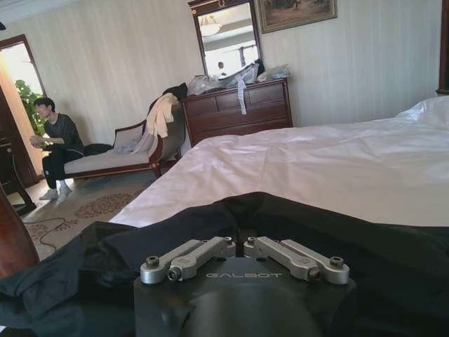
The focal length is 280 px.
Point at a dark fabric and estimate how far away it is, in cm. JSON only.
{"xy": [53, 163], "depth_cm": 331.2}
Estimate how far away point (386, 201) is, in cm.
55.8
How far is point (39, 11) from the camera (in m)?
3.607
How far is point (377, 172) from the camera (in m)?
0.724
